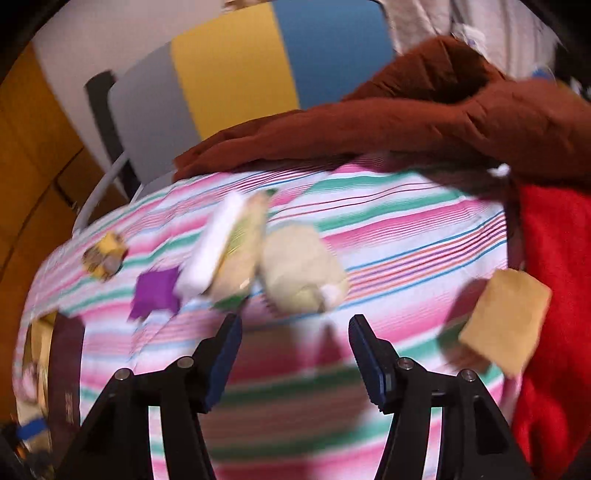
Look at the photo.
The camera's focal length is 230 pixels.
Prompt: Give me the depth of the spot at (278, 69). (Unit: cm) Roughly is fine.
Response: Roughly 54 cm from the viewpoint.

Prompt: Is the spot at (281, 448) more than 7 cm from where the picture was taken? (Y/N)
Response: Y

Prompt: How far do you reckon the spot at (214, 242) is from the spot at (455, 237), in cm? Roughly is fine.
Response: Around 21 cm, point to point.

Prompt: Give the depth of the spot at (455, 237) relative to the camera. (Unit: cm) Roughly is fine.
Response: About 17 cm from the camera.

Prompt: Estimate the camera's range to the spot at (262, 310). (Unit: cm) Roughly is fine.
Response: Roughly 18 cm.

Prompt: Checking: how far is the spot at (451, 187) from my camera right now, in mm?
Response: 205 mm or so.

